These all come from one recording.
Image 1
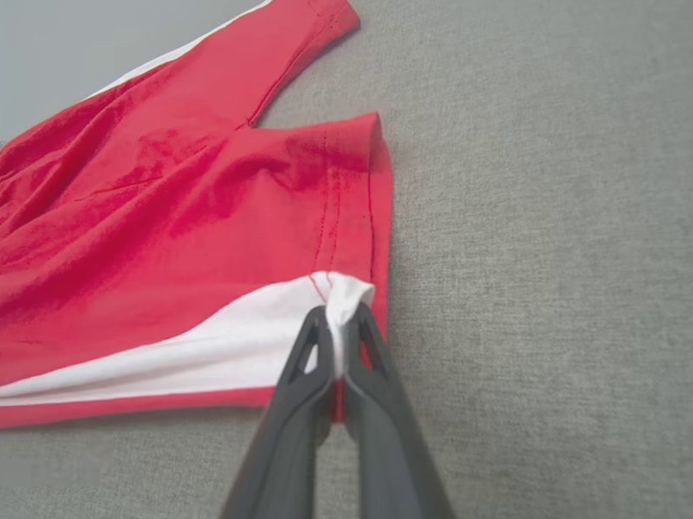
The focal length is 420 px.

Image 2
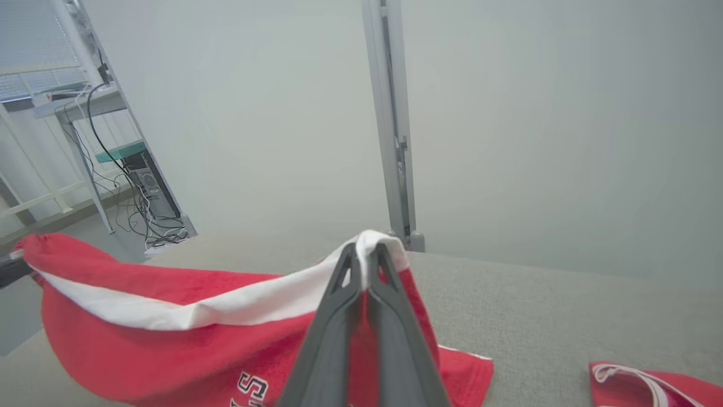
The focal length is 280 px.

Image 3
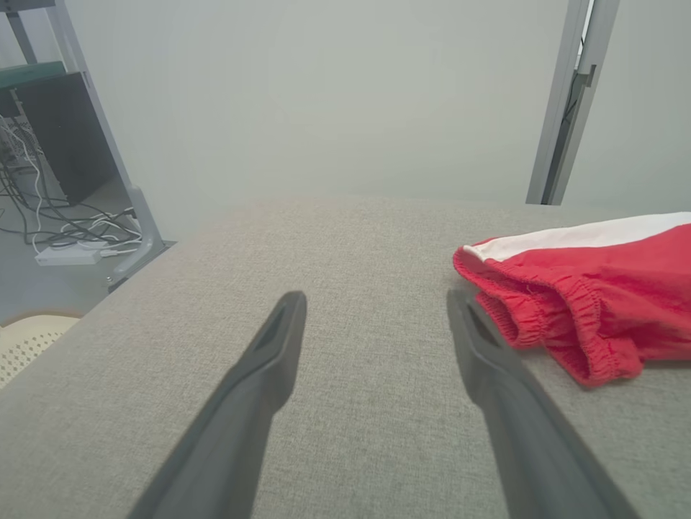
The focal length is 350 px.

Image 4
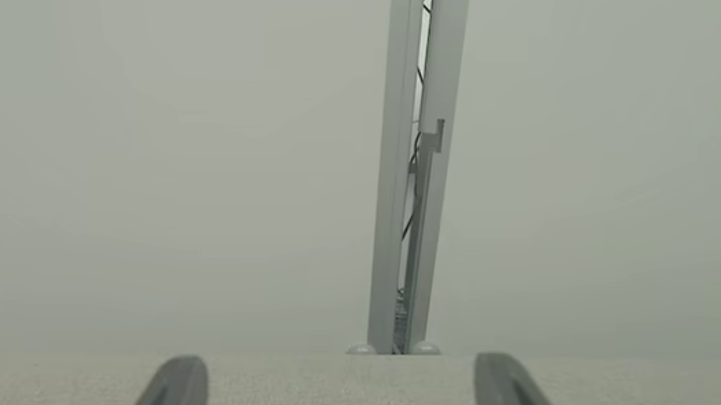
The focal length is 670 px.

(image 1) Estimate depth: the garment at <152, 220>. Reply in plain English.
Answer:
The camera depth at the garment at <152, 220> is 0.206 meters.
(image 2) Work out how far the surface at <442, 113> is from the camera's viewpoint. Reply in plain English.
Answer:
The picture puts the surface at <442, 113> at a depth of 0.567 meters.
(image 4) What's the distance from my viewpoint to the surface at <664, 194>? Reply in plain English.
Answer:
From where the picture was taken, the surface at <664, 194> is about 0.725 meters away.
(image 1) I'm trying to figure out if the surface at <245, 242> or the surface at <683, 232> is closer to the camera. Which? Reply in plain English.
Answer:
The surface at <245, 242> and the surface at <683, 232> differ in depth, and the closer of them is the surface at <683, 232>.
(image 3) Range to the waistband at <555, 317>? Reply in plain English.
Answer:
The camera sees the waistband at <555, 317> at a depth of 0.194 meters.
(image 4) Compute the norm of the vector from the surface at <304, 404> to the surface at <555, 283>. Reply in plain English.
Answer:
The direct distance between the surface at <304, 404> and the surface at <555, 283> works out to 0.436 meters.
